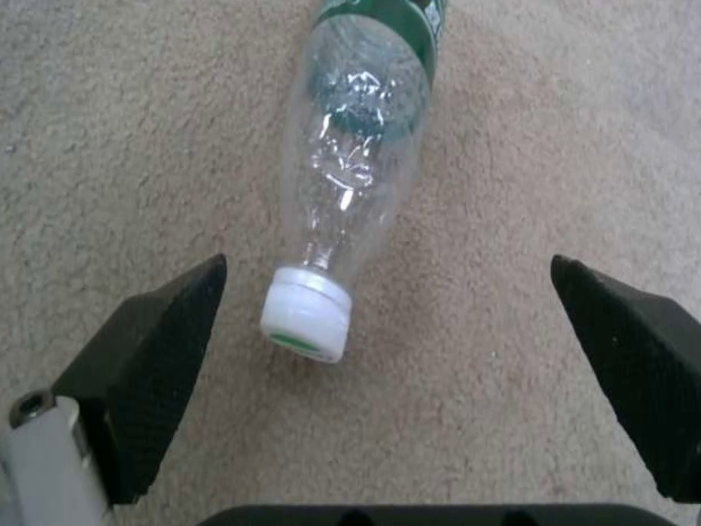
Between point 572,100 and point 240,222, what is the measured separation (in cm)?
22.8

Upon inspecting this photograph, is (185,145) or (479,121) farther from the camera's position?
(479,121)

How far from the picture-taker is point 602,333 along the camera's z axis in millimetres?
98

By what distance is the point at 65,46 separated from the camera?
0.17 m

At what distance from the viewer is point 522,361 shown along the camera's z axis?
0.616 ft

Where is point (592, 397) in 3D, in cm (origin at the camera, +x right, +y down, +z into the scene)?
(12.8, 5.3, 19.3)

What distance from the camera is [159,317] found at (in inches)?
3.39

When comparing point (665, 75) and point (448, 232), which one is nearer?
point (448, 232)

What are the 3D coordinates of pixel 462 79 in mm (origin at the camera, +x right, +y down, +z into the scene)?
(69, -85, 227)

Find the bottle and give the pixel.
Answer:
(356, 153)

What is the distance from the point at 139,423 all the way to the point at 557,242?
0.712ft

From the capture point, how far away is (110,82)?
0.17 meters

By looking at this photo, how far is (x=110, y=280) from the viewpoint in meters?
0.15

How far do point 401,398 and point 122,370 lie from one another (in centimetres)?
12.0

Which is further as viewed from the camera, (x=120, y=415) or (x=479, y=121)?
(x=479, y=121)

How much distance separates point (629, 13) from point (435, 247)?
10.10 inches

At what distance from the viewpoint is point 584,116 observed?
249 mm

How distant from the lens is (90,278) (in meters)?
0.15
